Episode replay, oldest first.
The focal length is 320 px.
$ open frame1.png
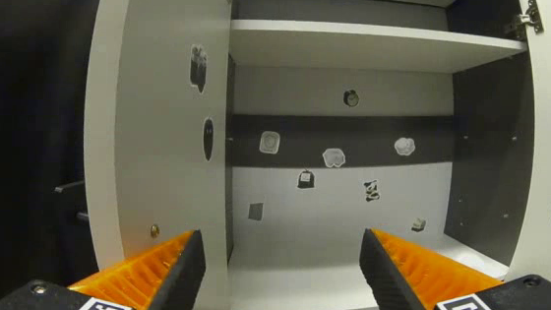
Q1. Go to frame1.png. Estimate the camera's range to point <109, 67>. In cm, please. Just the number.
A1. 10.9

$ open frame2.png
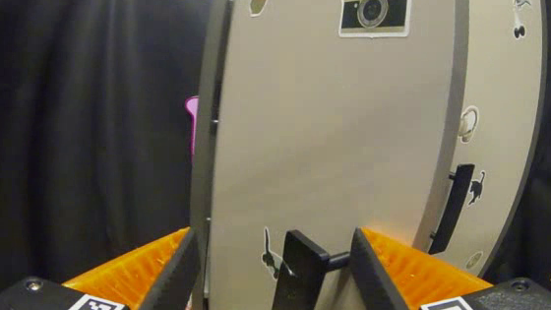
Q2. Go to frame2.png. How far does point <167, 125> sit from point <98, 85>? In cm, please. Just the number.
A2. 23.6

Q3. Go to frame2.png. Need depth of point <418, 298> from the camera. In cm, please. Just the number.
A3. 9.1

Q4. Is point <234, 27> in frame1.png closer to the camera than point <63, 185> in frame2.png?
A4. Yep.

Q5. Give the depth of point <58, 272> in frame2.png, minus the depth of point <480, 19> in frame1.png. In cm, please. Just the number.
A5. 16.7

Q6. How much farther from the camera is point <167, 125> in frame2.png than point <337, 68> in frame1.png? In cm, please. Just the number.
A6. 25.8

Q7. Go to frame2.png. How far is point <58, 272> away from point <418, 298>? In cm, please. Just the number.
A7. 90.8

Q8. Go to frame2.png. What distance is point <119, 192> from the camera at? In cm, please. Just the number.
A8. 81.2

